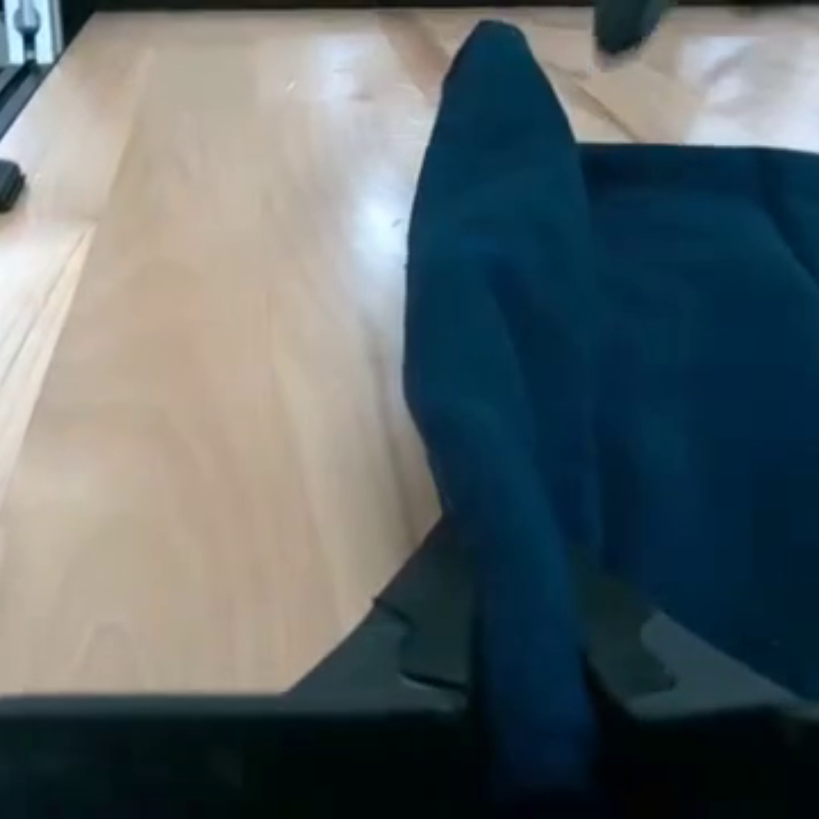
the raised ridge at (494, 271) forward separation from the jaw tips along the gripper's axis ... 2.1 inches.
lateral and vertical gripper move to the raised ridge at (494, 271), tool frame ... 0.1 inches right and 1.2 inches up.
